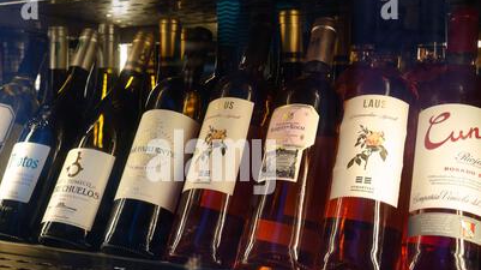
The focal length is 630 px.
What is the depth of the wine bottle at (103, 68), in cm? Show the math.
Edge pixels: (105, 22), (99, 103)
Actual span ~ 14.8 cm
Span in pixels = sqrt((105 - 99)**2 + (103 - 22)**2) = 81 px
Depth = focal length * actual span / span in pixels = 630 * 14.8 / 81 = 115.1 cm
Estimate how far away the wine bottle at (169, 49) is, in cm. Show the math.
Edge pixels: (170, 17), (170, 77)
Actual span ~ 10.0 cm
Span in pixels = 77 - 17 = 60 px
Depth = focal length * actual span / span in pixels = 630 * 10.0 / 60 = 105.0 cm
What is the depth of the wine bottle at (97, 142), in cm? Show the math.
Edge pixels: (140, 32), (68, 249)
Actual span ~ 33.8 cm
Span in pixels = sqrt((140 - 68)**2 + (249 - 32)**2) = 229 px
Depth = focal length * actual span / span in pixels = 630 * 33.8 / 229 = 93.0 cm
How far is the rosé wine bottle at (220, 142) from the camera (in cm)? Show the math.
Edge pixels: (264, 19), (197, 265)
Actual span ~ 34.2 cm
Span in pixels = sqrt((264 - 197)**2 + (265 - 19)**2) = 255 px
Depth = focal length * actual span / span in pixels = 630 * 34.2 / 255 = 84.5 cm
